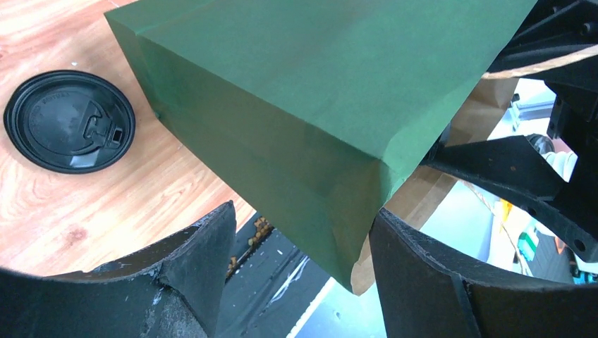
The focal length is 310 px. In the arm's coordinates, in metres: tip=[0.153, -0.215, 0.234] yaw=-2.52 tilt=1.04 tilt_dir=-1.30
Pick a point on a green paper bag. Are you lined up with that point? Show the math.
Green paper bag: at (308, 91)
Going straight down, the gripper lands at: (199, 194)
Offset right in the picture ~ -0.010 m (measured parallel to the ground, though from here the point appears right of the landing spot)
Offset up in the picture ~ 0.049 m
Picture right, in the arm's axes = (cos(yaw), sin(yaw)) = (cos(-2.52), sin(-2.52)) = (-0.813, -0.582)
Picture up, in the arm's axes = (-sin(yaw), cos(yaw)) = (0.582, -0.813)
Move = offset right * picture right + offset up * picture up = -0.010 * (-0.813, -0.582) + 0.049 * (0.582, -0.813) = (0.037, -0.034) m
Target = tip + move = (0.153, -0.215) + (0.037, -0.034) = (0.190, -0.249) m
Length of the move = sqrt(0.037**2 + (-0.034)**2) = 0.050 m
Lined up (within 0.02 m)? 0.050 >= 0.02, so no
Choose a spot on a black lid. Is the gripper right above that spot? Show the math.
Black lid: at (69, 117)
Going straight down, the gripper lands at: (199, 194)
Offset right in the picture ~ -0.120 m
Offset up in the picture ~ 0.068 m
Picture right, in the arm's axes = (cos(yaw), sin(yaw)) = (cos(-2.52), sin(-2.52)) = (-0.813, -0.582)
Picture up, in the arm's axes = (-sin(yaw), cos(yaw)) = (0.582, -0.813)
Move = offset right * picture right + offset up * picture up = -0.120 * (-0.813, -0.582) + 0.068 * (0.582, -0.813) = (0.137, 0.015) m
Target = tip + move = (0.153, -0.215) + (0.137, 0.015) = (0.290, -0.200) m
Length of the move = sqrt(0.137**2 + 0.015**2) = 0.138 m
Lined up (within 0.02 m)? 0.138 >= 0.02, so no
